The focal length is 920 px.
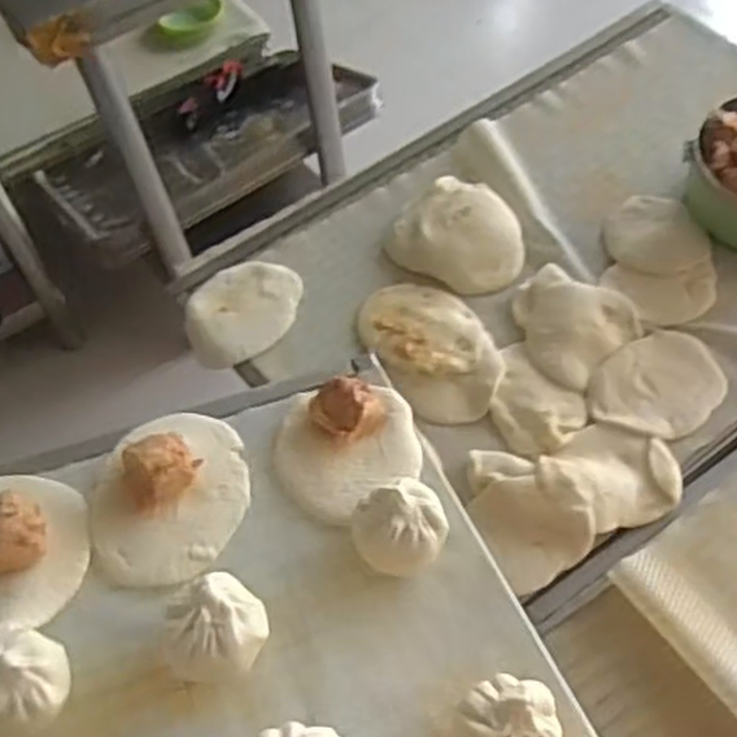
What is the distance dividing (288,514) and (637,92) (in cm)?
57.7

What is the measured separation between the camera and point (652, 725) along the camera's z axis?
557 millimetres

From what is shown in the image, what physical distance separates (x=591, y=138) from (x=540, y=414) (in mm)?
320

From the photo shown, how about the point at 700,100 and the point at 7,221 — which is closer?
the point at 700,100

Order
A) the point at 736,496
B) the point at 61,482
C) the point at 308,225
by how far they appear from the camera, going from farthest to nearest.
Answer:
the point at 308,225
the point at 736,496
the point at 61,482

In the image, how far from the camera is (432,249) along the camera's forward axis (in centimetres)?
77.4

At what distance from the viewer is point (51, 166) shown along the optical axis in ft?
5.963

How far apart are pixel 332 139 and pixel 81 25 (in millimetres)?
515

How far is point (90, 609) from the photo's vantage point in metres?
0.504

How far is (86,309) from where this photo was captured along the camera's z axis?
1706 mm

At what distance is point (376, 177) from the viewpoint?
84.6 centimetres

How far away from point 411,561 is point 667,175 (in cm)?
49.1

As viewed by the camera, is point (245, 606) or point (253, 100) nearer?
point (245, 606)

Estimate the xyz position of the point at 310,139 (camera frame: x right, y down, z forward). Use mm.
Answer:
(-100, -403, 1665)

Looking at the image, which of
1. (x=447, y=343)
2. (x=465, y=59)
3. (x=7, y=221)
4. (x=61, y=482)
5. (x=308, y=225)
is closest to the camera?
(x=61, y=482)

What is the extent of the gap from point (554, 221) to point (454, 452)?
0.246 metres

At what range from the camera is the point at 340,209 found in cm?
82.9

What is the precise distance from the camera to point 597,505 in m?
0.624

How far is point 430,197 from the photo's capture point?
31.58 inches

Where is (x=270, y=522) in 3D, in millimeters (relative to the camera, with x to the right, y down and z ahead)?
(-57, 91, 544)

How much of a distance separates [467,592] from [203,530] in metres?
0.158

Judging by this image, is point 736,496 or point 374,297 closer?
point 736,496

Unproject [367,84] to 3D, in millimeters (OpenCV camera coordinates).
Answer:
(1, -504, 1679)
